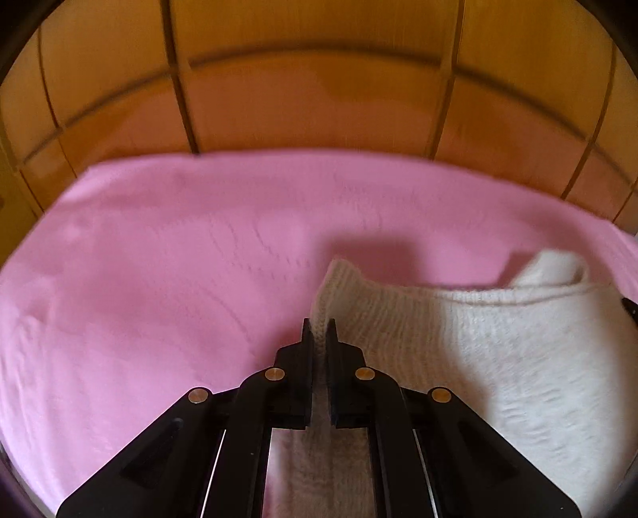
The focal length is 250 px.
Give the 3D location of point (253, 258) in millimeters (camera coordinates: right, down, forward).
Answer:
(-52, -8, 191)

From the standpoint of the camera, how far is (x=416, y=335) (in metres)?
0.146

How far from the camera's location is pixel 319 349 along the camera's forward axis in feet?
0.383

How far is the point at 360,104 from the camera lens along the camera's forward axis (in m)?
0.267

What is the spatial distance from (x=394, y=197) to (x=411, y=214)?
1.21 inches

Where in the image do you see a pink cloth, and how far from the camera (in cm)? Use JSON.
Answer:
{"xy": [158, 279], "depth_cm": 17.5}

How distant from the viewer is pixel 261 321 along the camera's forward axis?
0.514 ft

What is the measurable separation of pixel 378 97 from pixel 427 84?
7.1 cm

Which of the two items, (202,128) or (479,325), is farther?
(202,128)

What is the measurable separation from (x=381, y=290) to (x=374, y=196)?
0.416 feet

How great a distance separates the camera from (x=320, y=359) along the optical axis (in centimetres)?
11.4

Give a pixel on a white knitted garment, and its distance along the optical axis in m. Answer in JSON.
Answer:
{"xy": [498, 350], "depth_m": 0.135}

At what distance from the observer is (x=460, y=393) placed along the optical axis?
0.120m

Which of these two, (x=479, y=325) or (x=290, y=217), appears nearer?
(x=479, y=325)

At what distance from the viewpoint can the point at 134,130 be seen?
0.273m

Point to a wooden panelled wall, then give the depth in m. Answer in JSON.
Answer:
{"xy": [311, 100], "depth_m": 0.266}

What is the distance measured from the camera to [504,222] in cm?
23.5

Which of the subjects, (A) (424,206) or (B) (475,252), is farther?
(A) (424,206)

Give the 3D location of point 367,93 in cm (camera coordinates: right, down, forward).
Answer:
(6.2, -22.3, 25.4)

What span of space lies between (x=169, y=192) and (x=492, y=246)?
1.227ft
